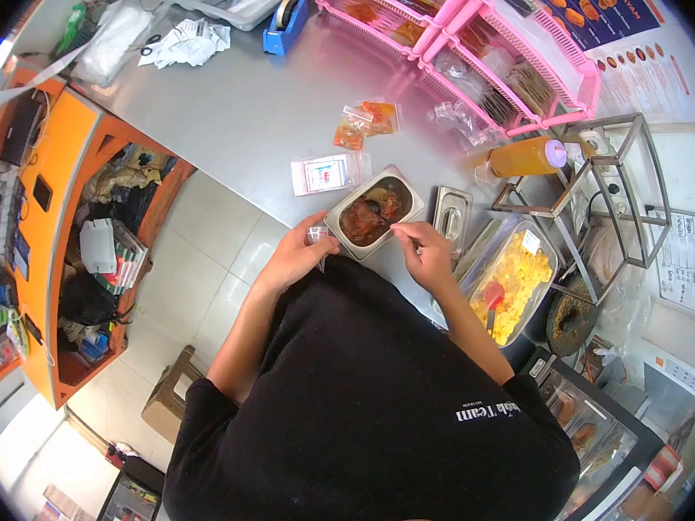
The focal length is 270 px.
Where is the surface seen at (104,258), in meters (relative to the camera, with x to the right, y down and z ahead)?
(-1.330, -0.019, 1.009)

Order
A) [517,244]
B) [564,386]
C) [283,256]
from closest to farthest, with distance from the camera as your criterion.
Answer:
[283,256]
[517,244]
[564,386]

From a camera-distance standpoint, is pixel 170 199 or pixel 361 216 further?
pixel 170 199

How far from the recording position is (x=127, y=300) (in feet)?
4.225

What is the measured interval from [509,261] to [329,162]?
47.0 cm

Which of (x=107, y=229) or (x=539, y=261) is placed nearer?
(x=539, y=261)

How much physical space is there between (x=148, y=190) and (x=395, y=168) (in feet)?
4.608

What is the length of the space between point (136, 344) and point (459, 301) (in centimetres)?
215.5

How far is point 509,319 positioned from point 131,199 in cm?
185.6

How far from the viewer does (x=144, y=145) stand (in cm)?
86.3

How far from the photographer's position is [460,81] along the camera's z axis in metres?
0.547

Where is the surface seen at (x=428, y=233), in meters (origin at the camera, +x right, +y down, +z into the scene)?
(0.131, -0.044, 0.418)

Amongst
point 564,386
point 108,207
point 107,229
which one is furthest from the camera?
point 108,207

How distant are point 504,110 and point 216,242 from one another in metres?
1.540

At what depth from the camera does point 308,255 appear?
38.5 cm

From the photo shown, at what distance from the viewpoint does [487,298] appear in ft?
1.828

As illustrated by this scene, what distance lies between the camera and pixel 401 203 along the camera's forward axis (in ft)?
1.883

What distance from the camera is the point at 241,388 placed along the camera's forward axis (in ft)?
1.104

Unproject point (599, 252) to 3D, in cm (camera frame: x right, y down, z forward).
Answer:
(90.3, -3.4, 63.2)

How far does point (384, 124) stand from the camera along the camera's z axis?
1.801ft

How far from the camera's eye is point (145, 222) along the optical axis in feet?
3.917

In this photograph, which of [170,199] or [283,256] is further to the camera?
[170,199]

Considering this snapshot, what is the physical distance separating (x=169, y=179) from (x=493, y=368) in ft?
5.062
